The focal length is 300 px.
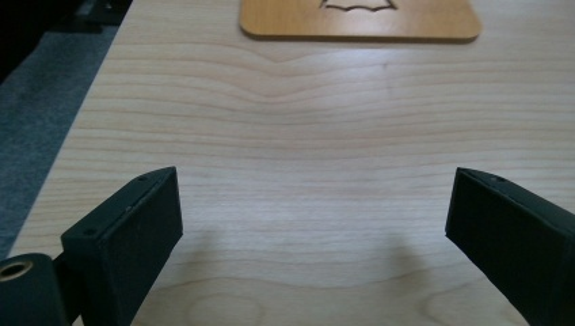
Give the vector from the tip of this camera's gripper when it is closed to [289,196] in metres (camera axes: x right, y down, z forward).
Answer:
(-0.009, 0.006, 0.007)

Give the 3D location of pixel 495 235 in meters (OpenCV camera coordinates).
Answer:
(0.053, 0.018, 0.074)

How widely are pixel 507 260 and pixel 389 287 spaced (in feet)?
0.139

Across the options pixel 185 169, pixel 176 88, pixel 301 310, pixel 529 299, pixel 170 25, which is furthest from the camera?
pixel 170 25

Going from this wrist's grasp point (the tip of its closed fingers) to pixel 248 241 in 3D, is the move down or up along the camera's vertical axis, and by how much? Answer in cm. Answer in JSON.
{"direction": "down", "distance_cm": 2.2}

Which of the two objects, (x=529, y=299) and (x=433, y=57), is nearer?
(x=529, y=299)

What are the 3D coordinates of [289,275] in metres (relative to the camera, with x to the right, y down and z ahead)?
(0.001, 0.040, 0.105)

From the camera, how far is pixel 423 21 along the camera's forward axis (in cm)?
17.1

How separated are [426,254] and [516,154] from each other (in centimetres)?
6.7

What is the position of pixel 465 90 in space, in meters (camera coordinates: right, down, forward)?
(0.091, -0.037, 0.150)

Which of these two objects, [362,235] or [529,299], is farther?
[362,235]

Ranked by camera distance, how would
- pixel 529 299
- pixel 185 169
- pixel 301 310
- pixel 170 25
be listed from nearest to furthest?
pixel 529 299 → pixel 301 310 → pixel 185 169 → pixel 170 25

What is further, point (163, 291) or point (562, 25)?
point (562, 25)

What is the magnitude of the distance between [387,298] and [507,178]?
0.076m

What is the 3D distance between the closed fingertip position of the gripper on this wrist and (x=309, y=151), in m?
0.021

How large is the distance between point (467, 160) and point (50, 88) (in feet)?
4.246

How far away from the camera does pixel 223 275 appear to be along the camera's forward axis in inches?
4.12

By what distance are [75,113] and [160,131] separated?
1.063 m

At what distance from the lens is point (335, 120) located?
0.139m

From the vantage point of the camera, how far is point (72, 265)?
57 millimetres

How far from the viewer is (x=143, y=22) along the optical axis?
0.171 meters

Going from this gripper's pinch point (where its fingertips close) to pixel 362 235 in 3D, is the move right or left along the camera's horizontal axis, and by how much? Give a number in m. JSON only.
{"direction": "right", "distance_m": 0.019}

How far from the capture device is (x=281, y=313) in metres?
0.099

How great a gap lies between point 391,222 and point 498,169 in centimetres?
5.7

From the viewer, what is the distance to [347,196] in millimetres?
120

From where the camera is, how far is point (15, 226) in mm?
784

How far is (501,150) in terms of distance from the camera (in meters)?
0.132
